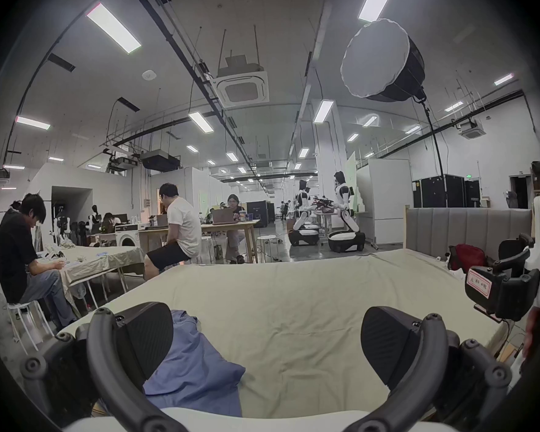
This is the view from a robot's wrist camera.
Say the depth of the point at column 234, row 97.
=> I'd say 2969 mm.
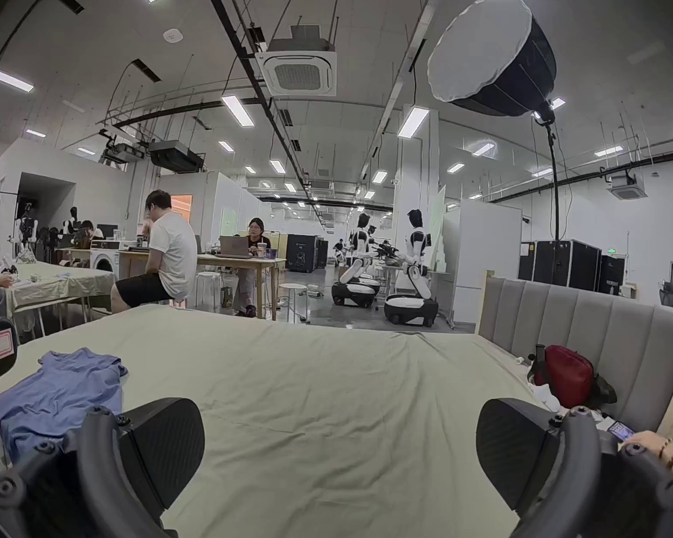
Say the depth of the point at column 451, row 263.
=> I'd say 3328 mm.
